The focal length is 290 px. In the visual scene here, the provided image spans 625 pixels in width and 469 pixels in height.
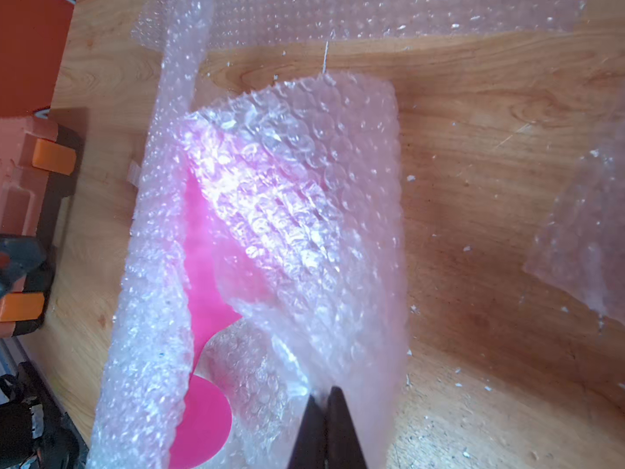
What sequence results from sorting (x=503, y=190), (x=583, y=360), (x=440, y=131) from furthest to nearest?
(x=440, y=131) → (x=503, y=190) → (x=583, y=360)

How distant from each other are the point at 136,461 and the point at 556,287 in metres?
0.216

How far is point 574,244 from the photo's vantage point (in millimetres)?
118

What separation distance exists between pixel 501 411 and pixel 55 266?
0.535 meters

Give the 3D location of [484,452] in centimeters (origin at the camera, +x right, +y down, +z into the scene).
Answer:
(7.9, 9.3, 12.7)

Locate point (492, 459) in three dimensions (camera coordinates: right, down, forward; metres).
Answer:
(0.081, 0.094, 0.125)

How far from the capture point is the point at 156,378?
160 mm

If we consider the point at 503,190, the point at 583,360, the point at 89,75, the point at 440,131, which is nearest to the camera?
the point at 583,360

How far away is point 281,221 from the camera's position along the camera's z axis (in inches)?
4.62

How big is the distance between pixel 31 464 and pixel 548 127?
0.567 m

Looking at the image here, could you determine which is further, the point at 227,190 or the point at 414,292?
the point at 414,292

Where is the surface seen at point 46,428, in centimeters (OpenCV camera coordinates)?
(-30.9, 21.2, 35.6)

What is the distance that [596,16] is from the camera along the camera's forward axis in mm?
125

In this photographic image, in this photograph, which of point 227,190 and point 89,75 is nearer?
point 227,190

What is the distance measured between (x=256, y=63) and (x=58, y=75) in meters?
0.554

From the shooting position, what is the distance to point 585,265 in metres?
0.115

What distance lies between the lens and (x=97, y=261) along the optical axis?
0.362 meters

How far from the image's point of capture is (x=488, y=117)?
0.473 feet

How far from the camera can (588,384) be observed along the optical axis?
111 mm

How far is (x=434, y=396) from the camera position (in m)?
0.142

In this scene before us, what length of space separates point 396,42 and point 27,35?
0.686 m

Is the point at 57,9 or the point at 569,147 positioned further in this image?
the point at 57,9

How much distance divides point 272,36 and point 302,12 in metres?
0.030
